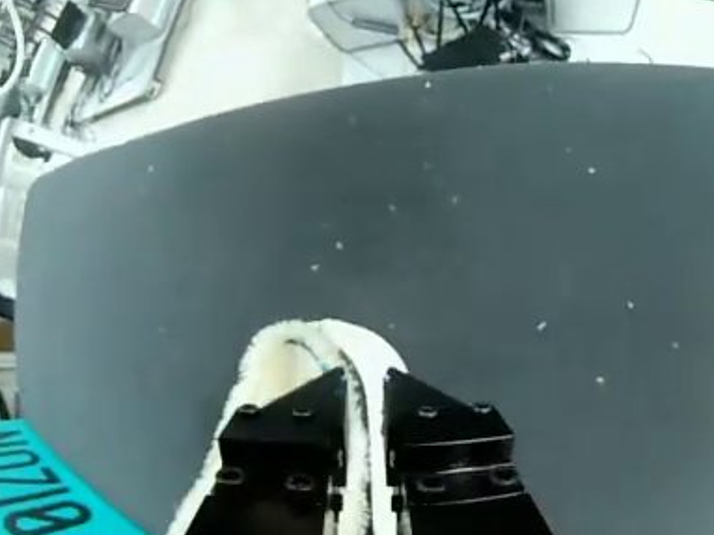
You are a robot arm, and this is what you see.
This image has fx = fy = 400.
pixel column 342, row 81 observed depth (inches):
39
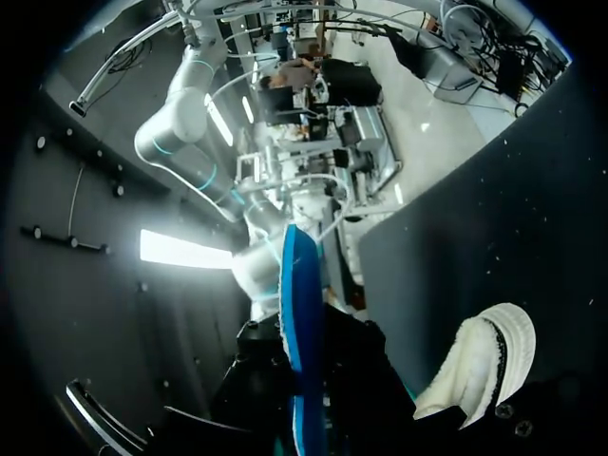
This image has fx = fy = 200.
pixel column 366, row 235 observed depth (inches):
22
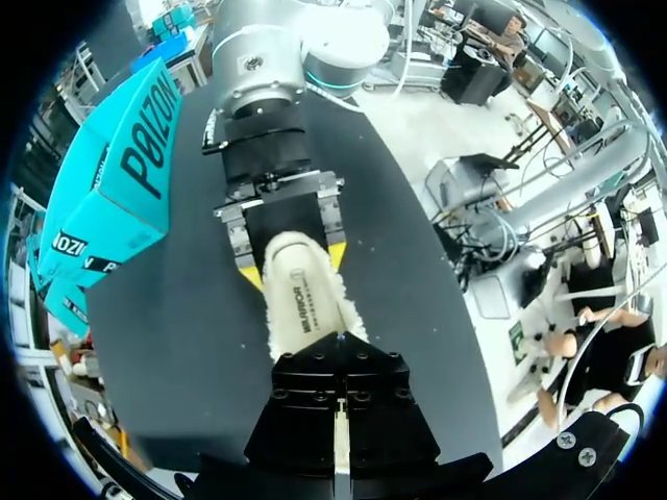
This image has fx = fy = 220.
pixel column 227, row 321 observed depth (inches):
9
